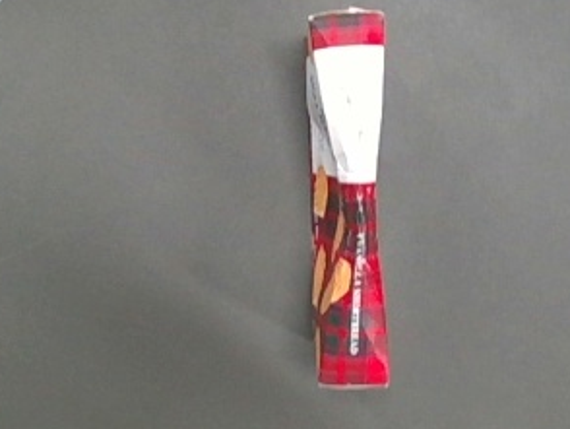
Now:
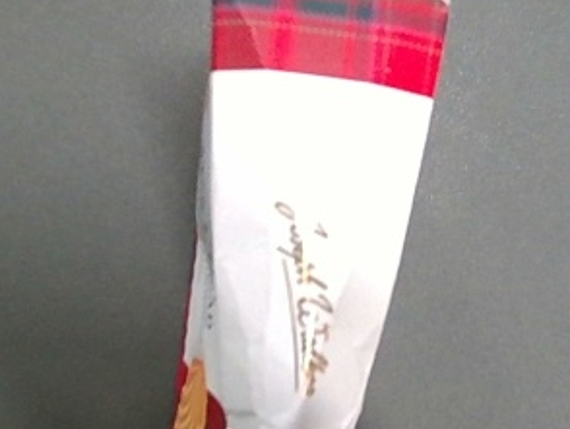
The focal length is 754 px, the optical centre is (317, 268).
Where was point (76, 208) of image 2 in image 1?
[254, 117]
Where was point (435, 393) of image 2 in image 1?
[429, 174]
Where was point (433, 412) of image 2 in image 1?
[429, 183]
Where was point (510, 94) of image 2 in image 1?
[440, 28]
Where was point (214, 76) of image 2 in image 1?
[314, 52]
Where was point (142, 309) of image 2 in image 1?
[290, 157]
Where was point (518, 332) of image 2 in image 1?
[463, 139]
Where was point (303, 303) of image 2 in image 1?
[353, 118]
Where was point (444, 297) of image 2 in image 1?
[425, 128]
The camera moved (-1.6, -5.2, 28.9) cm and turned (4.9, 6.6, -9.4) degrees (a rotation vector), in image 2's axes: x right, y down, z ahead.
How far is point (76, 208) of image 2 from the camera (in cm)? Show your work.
Same point in image 1: (254, 117)
Lens distortion: small
With the camera's turn undone = (254, 117) rotated by (-4.9, -6.6, 9.4) degrees = (188, 166)
Parallax in x = 188 - 76 = 112 px
Pixels from centre = 188 - 317 = -129 px
Depth = (focal length × move right - pixels from centre × move ahead) / parallax = (754 × (-1.6) - (-129) × 28.9) / 112 = (-1206.4 - (-3728.1)) / 112 = 2521.7 / 112 = 22.5 cm
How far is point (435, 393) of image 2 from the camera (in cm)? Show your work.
Same point in image 1: (429, 174)
Lens distortion: small
With the camera's turn undone = (429, 174) rotated by (-4.9, -6.6, 9.4) degrees = (350, 252)
Parallax in y = 252 - 393 = -141 px
Pixels from centre = 252 - 268 = -16 px
Depth = (focal length × move down - pixels from centre × move ahead) / parallax = (754 × (-5.2) - (-16) × 28.9) / (-141) = (-3920.8 - (-462.4)) / (-141) = -3458.4 / (-141) = 24.5 cm
